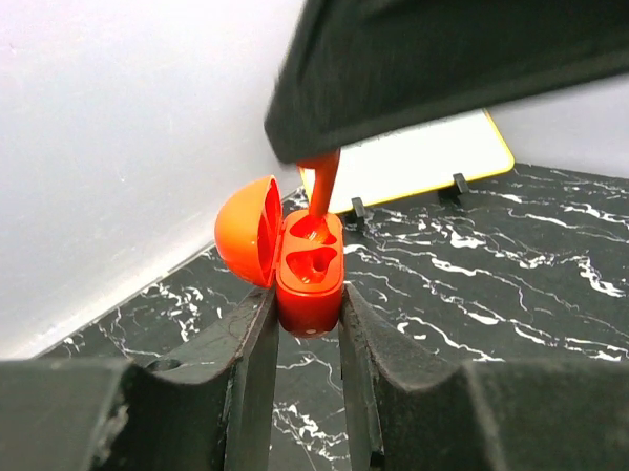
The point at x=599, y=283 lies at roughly 403 millimetres from the camera.
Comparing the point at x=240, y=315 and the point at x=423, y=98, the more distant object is the point at x=240, y=315.
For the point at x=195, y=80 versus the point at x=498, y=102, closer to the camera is the point at x=498, y=102.
